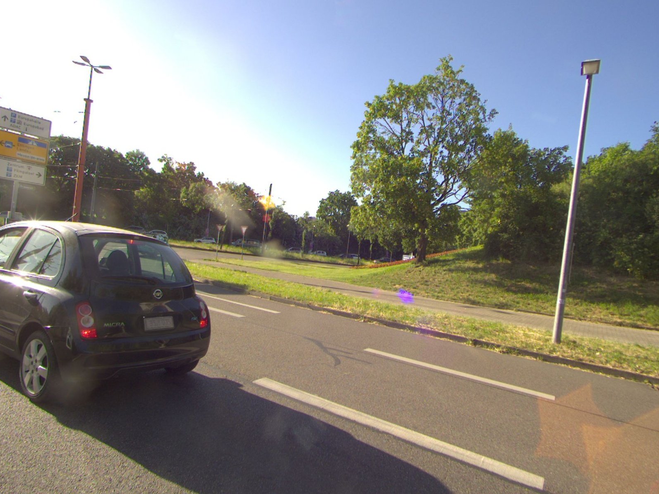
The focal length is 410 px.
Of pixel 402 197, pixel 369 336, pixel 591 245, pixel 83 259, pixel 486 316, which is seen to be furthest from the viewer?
pixel 402 197

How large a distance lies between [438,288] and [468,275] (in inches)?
78.8

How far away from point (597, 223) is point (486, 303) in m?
7.28

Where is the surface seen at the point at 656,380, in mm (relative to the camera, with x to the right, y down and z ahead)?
(6019, 2377, 7587)

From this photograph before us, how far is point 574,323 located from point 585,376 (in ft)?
22.3

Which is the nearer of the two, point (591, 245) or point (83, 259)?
point (83, 259)

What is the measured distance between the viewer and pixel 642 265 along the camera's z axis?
1687cm

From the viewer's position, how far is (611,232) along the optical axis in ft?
59.4

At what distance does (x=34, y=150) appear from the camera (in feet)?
66.4

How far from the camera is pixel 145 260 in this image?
12.9 feet

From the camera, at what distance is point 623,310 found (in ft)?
49.0

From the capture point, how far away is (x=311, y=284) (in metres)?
19.7

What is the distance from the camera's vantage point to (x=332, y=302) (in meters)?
11.9

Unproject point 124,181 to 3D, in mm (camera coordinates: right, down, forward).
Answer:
(-32754, -9973, 64310)

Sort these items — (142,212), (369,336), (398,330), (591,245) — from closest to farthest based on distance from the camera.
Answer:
(369,336) → (398,330) → (591,245) → (142,212)

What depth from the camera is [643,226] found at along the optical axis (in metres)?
18.0

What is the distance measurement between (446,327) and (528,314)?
639cm

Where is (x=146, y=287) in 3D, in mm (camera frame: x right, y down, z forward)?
(-1733, 372, 3797)

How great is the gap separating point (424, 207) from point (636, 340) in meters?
10.2

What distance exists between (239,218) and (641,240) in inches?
2533

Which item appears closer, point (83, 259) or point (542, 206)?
point (83, 259)

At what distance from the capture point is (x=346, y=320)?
10498 millimetres
